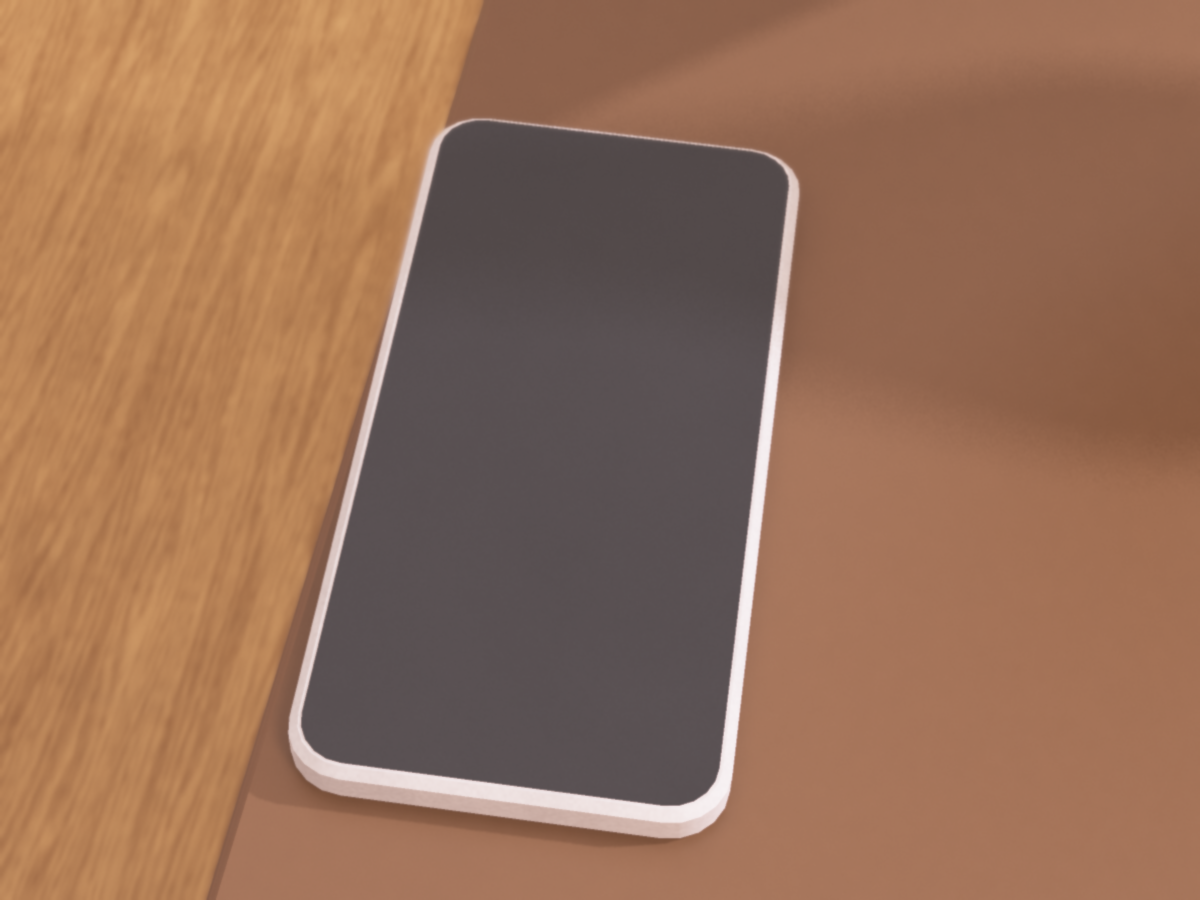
**Question:** Depth-wise, which is further back, pixel 64,895 or pixel 556,373?
**Answer:** Pixel 64,895 is the more distant one.

**Question:** From this vantage point, how far off is the phone @ 558,486 (centimetres)?
**Answer:** The camera is 40.4 centimetres from the phone @ 558,486.

**Question:** What is the distance between the camera and pixel 140,186 (centimetres)?
**Answer:** Close to 170.3 centimetres.

**Question:** Say whether pixel 1149,683 is located less than 17 centimetres from the camera that shot this.
**Answer:** no

**Question:** What is the direct line distance between pixel 1194,698 and the phone @ 558,486 (centimetres)?
**Answer:** roughly 11.0 centimetres

**Question:** Report the depth value at pixel 378,513. In centimetres, please.
**Answer:** Maybe 40.0 centimetres.

**Question:** Compute the depth of pixel 585,544 in camera coordinates. In centimetres, please.
**Answer:** About 39.7 centimetres.

**Question:** What's the 3D distance pixel 556,373 to pixel 585,544 (centimetres)?
**Answer:** Best guess: 3.7 centimetres.

